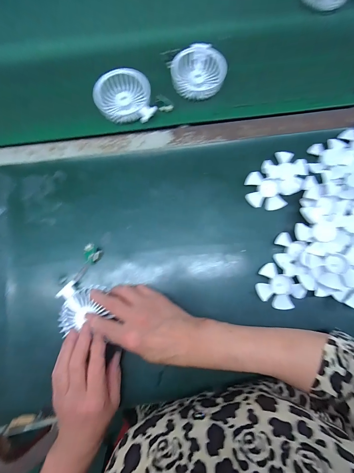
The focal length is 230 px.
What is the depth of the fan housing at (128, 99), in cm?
41.3
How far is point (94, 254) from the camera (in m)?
0.356
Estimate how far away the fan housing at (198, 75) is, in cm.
42.4
